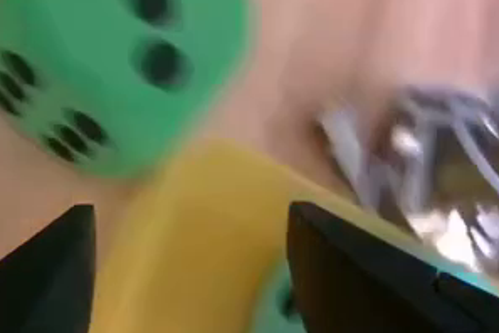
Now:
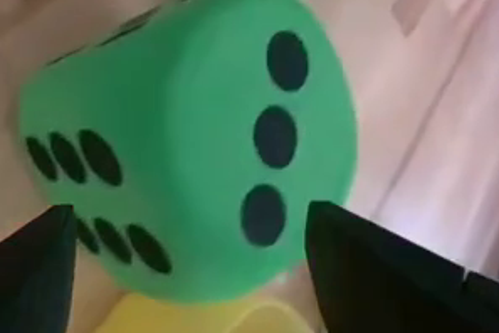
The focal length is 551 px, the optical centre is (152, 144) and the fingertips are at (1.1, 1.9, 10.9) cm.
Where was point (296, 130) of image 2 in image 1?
out of view
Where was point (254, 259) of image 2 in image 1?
[175, 104]
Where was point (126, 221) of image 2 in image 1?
[66, 111]
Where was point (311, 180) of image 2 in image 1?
[206, 33]
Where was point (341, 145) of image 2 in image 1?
out of view
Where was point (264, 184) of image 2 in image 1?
[158, 43]
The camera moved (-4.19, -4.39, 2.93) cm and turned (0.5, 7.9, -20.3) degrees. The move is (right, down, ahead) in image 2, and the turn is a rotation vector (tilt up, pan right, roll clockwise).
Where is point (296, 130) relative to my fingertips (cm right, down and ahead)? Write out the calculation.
Same point in image 1: out of view, so can't triangulate
Depth by eye ~ 15.7 cm
Right of the camera = (x - centre x) * depth / focal length = (296 - 152) * 15.7 / 551 = 4.1 cm
Down from the camera = (y - centre y) * depth / focal length = (130 - 144) * 15.7 / 551 = -0.4 cm
Offset = (right, down, depth) - fingertips = (4.1, -0.4, 15.7) - (1.1, 1.9, 10.9) = (3.0, -2.3, 4.8) cm
If I closed now, would that point be between the fingertips? no
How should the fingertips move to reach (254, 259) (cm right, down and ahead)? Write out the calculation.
Same point in image 1: (175, 104)
Lens distortion: small
Corrected for the turn = (175, 104) rotated by (-0.5, -7.9, 20.3) degrees = (112, 106)
Shift in y = 106 - 259 = -153 px
Pixels from centre = 106 - 144 = -38 px
Depth = (focal length * move down - pixels from centre * move ahead) / shift = (551 * (-4.39) - (-38) * 2.93) / (-153) = (-2418.89 - (-111.34)) / (-153) = -2307.55 / (-153) = 15.1 cm
Right of the camera = (x - centre x) * depth / focal length = (254 - 152) * 15.1 / 551 = 2.8 cm
Down from the camera = (y - centre y) * depth / focal length = (259 - 144) * 15.1 / 551 = 3.2 cm
Offset = (right, down, depth) - fingertips = (2.8, 3.2, 15.1) - (1.1, 1.9, 10.9) = (1.7, 1.3, 4.2) cm
If I closed now, would that point be between the fingertips? no
